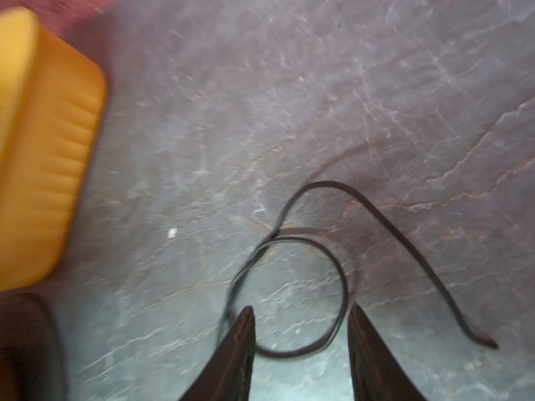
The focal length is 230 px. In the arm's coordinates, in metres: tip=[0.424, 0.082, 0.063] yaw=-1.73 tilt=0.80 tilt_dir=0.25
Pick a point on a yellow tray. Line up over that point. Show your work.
Yellow tray: pixel (39, 87)
Where the gripper would land: (325, 299)
Error right in the image: about -0.221 m
Error up in the image: about 0.151 m
Image right, in the arm's axes = (cos(yaw), sin(yaw)) = (cos(-1.73), sin(-1.73)) = (-0.159, -0.987)
Image up, in the arm's axes = (-sin(yaw), cos(yaw)) = (0.987, -0.159)
Move = error right * image right + error up * image up = -0.221 * (-0.159, -0.987) + 0.151 * (0.987, -0.159) = (0.184, 0.194) m
Target = tip + move = (0.424, 0.082) + (0.184, 0.194) = (0.608, 0.276) m
Length of the move = sqrt(0.184^2 + 0.194^2) = 0.267 m
Lined up before the move (within 0.02 m)? 0.267 >= 0.02, so no
